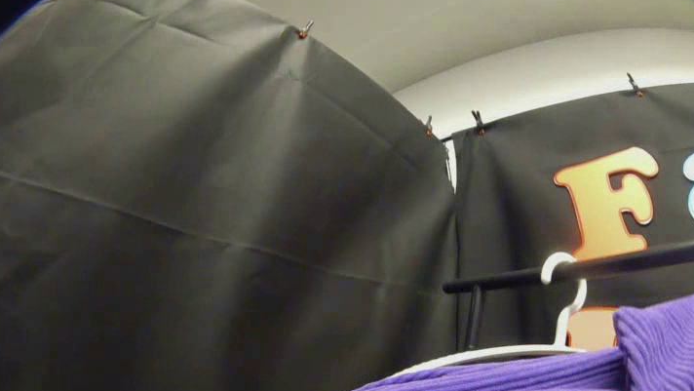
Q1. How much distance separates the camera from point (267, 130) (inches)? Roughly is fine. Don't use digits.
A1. twenty-one inches

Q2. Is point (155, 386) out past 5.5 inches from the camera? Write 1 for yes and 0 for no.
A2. 1

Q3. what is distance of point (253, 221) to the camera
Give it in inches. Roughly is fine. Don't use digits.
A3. eighteen inches

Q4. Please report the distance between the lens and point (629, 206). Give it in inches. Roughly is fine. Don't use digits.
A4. nineteen inches

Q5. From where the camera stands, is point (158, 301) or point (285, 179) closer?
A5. point (158, 301)

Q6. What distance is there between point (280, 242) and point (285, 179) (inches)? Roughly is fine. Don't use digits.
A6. five inches

